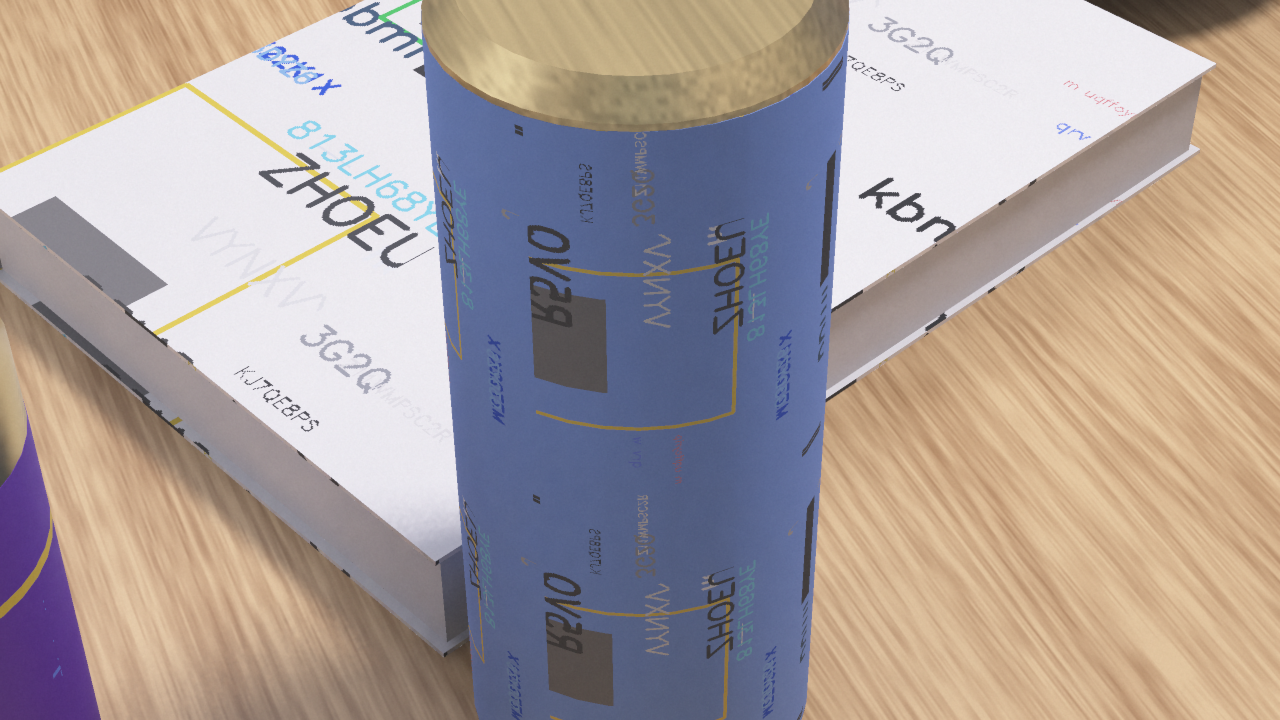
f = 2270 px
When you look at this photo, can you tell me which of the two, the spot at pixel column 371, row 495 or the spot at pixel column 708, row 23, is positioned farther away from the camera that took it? The spot at pixel column 371, row 495
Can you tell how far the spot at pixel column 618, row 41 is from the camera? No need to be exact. Around 267 millimetres
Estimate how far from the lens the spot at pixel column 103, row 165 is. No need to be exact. Around 441 millimetres
